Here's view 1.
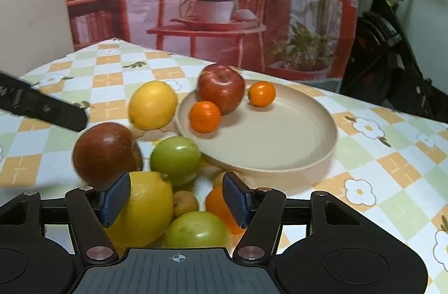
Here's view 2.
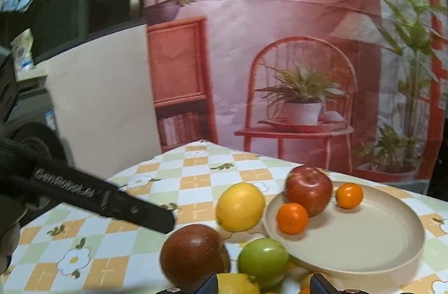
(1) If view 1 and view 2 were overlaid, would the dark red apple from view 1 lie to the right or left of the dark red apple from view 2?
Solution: left
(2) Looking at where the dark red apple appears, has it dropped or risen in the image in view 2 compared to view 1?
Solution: dropped
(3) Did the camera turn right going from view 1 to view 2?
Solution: no
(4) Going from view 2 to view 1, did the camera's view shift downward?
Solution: yes
